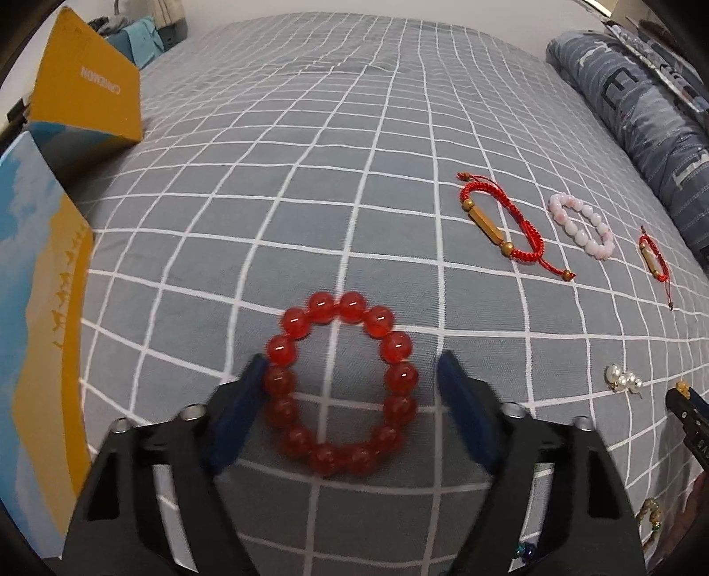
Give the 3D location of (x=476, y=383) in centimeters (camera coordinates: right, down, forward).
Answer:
(4.3, 3.2, 8.5)

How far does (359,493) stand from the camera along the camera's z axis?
0.09 metres

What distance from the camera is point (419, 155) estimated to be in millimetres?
198

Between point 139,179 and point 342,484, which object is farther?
point 139,179

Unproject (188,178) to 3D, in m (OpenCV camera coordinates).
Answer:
(-0.131, -0.089, 0.175)

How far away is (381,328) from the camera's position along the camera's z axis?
11.8 cm

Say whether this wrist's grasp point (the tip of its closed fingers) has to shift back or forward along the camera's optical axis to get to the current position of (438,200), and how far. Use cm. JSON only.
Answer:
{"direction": "forward", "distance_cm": 3.7}

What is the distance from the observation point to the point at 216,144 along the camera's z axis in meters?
0.20

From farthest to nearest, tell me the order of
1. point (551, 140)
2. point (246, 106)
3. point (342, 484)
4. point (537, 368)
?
point (551, 140)
point (246, 106)
point (537, 368)
point (342, 484)

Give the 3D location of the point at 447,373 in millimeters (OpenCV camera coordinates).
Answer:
(36, 32, 97)

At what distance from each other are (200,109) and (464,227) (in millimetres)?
353

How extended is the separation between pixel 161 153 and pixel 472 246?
0.29 meters

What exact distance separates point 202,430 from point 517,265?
174 mm

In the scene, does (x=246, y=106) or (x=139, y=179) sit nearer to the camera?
(x=139, y=179)

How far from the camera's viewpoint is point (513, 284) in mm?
136

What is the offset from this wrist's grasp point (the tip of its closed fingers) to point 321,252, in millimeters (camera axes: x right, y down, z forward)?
(-16, -55, 11)

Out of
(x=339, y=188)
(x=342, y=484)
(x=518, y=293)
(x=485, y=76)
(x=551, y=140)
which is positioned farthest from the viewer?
(x=485, y=76)

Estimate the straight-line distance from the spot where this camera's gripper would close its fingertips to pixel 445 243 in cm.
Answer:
8.3

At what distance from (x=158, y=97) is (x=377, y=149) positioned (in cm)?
51.5

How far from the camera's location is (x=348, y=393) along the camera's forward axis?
108 millimetres

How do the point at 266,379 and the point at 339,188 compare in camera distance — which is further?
the point at 339,188

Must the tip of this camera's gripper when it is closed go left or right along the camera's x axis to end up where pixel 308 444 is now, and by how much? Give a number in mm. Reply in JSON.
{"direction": "left", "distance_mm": 17}

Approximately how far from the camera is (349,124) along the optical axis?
223 millimetres

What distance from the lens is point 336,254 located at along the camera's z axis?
0.14 meters

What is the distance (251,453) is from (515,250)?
175 mm

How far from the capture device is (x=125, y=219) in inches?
6.02

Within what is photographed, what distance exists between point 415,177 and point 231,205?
0.419 ft
